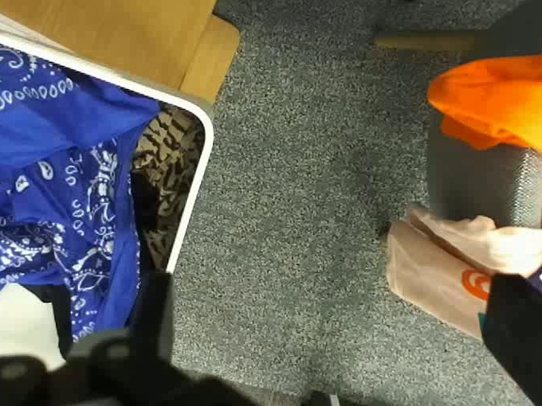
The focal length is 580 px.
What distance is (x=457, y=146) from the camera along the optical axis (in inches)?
22.86

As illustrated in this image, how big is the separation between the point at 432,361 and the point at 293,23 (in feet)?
2.60

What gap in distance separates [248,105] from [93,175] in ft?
2.51

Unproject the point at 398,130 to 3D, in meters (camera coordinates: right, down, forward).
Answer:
(0.259, -0.149, 1.225)

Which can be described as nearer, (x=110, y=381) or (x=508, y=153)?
(x=110, y=381)

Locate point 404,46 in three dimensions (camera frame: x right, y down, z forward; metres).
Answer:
(0.239, -0.283, 1.086)

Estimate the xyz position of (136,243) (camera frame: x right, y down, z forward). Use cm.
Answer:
(-11.5, 3.5, 48.9)

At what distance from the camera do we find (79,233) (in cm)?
47.8

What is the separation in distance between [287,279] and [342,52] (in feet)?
1.61

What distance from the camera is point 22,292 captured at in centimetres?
62.2

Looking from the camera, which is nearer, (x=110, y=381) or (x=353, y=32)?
(x=110, y=381)

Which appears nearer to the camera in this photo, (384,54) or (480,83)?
(480,83)

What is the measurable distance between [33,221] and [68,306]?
113 mm

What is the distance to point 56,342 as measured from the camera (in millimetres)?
628

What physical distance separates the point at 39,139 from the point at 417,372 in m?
1.11

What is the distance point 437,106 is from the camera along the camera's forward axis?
0.49 m

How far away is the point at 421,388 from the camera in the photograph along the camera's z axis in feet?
4.42

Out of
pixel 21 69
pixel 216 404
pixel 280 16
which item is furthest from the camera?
pixel 280 16

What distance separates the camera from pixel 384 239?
1.27 m

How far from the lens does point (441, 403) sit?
1354 mm

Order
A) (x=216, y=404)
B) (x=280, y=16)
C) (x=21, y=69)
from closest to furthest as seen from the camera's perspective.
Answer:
1. (x=216, y=404)
2. (x=21, y=69)
3. (x=280, y=16)

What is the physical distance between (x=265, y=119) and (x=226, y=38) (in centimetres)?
18.0

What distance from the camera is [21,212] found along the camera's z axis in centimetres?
47.9
